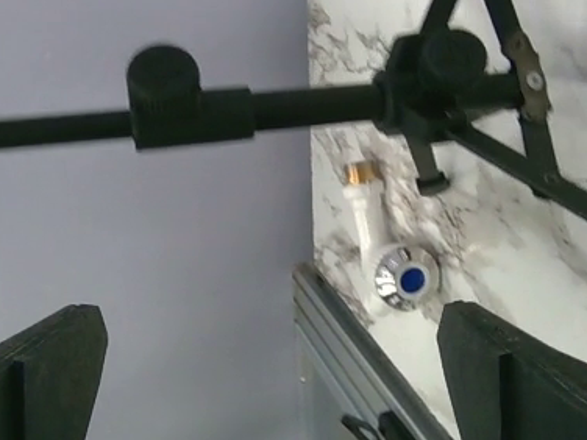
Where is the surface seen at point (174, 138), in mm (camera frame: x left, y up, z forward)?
(37, 25, 189)

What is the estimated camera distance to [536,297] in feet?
0.93

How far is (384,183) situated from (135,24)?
223 mm

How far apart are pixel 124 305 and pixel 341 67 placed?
30.0 centimetres

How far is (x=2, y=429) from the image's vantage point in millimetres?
96

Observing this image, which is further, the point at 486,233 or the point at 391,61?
the point at 486,233

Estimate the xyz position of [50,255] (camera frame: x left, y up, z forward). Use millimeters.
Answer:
(205, -30, 517)

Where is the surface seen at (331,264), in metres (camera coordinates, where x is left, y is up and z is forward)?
(-0.033, -0.038, 0.528)

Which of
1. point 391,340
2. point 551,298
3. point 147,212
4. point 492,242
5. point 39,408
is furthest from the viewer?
point 147,212

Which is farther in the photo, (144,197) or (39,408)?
(144,197)

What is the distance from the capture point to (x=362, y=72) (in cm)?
40.0

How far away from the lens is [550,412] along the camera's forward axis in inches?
3.38

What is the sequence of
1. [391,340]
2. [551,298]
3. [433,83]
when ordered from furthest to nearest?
1. [391,340]
2. [551,298]
3. [433,83]

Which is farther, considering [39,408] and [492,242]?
[492,242]

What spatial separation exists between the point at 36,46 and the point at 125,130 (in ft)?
0.98

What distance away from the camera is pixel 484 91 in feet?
0.65

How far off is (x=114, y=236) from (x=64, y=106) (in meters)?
0.12

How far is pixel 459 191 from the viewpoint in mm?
326

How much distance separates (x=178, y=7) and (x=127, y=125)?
30.7 centimetres

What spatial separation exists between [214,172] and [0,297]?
21.0 centimetres

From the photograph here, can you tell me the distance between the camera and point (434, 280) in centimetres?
36.0

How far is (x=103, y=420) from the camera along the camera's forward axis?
62.0 cm

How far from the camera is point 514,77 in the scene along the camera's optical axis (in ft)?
0.66
